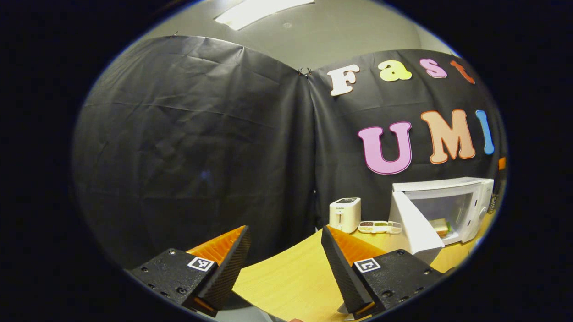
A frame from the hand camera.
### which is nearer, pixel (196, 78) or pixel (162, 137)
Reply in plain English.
Pixel (162, 137).

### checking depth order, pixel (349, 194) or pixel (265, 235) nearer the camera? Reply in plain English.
Closer: pixel (265, 235)

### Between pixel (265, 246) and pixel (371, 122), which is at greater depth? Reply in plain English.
Pixel (371, 122) lies farther out.

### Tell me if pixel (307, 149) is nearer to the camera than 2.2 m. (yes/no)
yes

